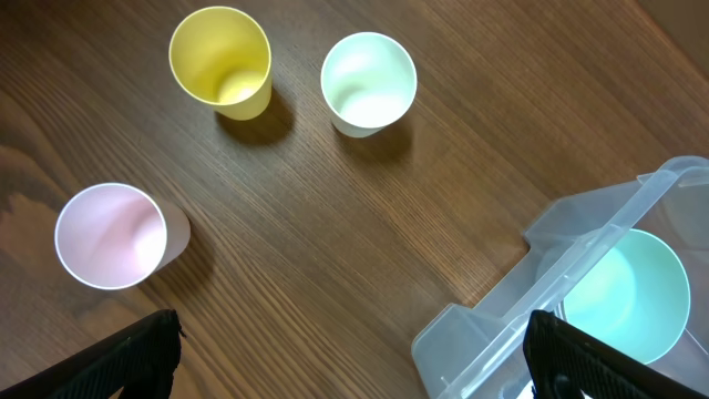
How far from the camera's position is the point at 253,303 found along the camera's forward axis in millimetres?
345

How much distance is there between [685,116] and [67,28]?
661 mm

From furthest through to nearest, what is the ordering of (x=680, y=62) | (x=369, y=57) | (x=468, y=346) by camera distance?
(x=680, y=62)
(x=369, y=57)
(x=468, y=346)

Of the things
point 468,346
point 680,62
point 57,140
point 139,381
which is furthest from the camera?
point 680,62

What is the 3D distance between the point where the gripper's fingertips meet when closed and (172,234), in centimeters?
23.6

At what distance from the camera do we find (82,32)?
1.127ft

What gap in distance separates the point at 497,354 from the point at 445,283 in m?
0.14

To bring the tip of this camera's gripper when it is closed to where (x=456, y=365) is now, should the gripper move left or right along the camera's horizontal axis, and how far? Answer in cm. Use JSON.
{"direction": "right", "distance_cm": 7.5}

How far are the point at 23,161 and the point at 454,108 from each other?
42.0 cm

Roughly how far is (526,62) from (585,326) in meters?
0.28

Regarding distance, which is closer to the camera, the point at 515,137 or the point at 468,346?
the point at 468,346

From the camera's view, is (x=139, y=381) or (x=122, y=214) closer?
(x=139, y=381)

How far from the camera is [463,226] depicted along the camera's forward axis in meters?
0.37

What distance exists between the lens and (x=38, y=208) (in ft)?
1.08

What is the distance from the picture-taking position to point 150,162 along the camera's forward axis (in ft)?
1.12

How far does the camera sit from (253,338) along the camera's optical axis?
13.51 inches

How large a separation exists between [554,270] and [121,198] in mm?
336

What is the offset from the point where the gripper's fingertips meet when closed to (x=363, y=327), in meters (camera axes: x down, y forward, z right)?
(0.092, 0.259, 0.010)

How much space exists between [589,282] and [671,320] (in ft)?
0.22

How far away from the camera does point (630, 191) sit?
263 mm

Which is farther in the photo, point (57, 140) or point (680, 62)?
point (680, 62)

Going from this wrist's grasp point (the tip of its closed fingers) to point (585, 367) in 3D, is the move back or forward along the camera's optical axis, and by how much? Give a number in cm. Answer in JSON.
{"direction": "back", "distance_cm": 2.4}

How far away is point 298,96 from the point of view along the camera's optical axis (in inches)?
14.22

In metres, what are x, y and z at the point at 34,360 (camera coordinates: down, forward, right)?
(0.146, 0.323, -0.290)

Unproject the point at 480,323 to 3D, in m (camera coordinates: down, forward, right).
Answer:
(0.107, 0.311, 0.109)

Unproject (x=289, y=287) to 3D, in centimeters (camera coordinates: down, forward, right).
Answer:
(8.5, 34.9, -6.3)

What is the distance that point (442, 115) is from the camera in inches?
14.81
